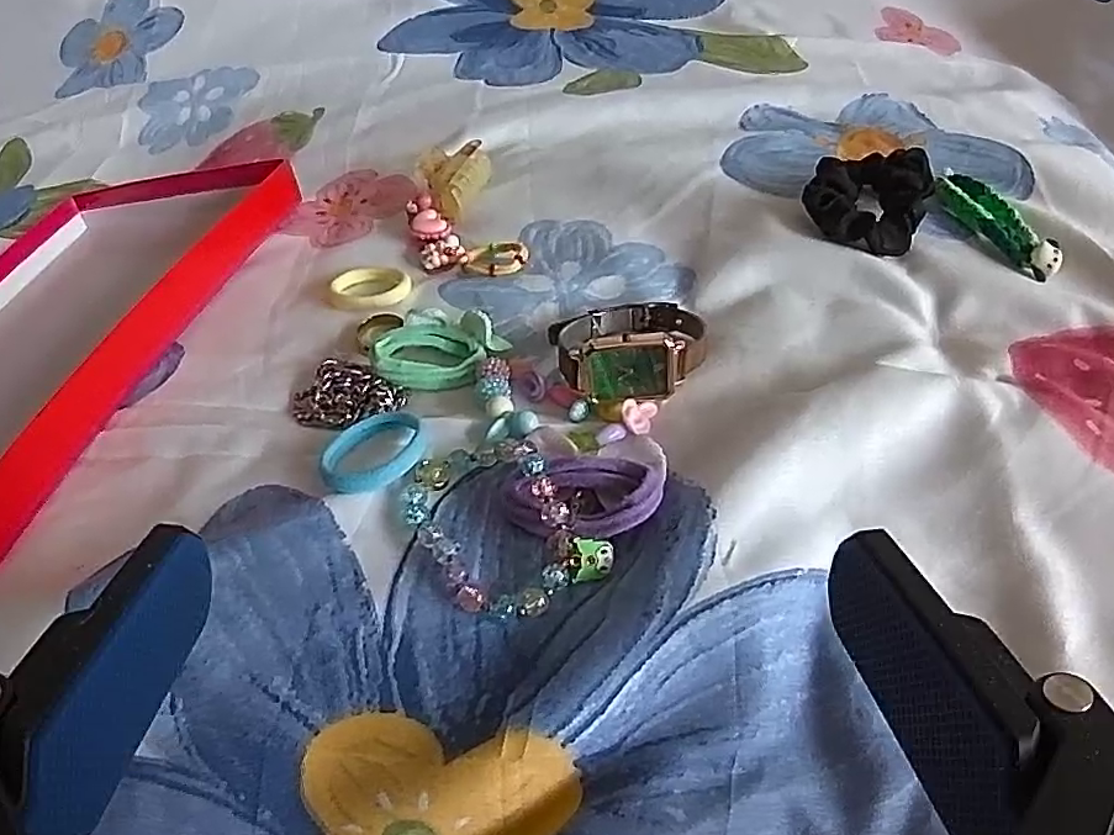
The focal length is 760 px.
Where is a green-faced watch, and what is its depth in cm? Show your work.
Position in the image: (632, 350)
Edge pixels: (560, 359), (703, 346)
Apparent size = √((703 - 560)² + (359 - 346)²) = 144 px
Real size ≈ 5.3 cm
Distance from the camera = focal length × real size / apparent size = 760 × 5.3 / 144 = 28.0 cm
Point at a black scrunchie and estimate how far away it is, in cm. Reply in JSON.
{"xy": [899, 178], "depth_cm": 32.6}
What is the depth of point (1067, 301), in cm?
27.5
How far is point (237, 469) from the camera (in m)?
0.264
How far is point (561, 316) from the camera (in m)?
0.323
